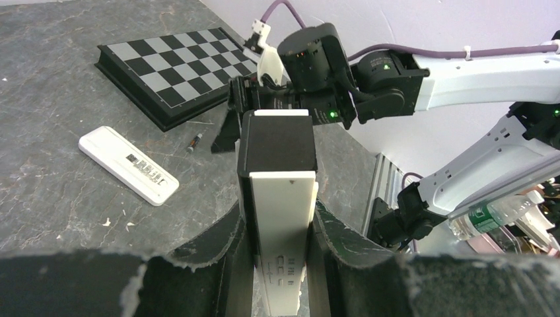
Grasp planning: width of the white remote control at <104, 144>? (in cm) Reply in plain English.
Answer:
4.6 centimetres
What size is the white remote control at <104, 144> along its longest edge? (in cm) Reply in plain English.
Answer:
around 13.0 centimetres
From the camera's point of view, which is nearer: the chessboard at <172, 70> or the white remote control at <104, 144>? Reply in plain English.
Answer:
The white remote control, by the look of it.
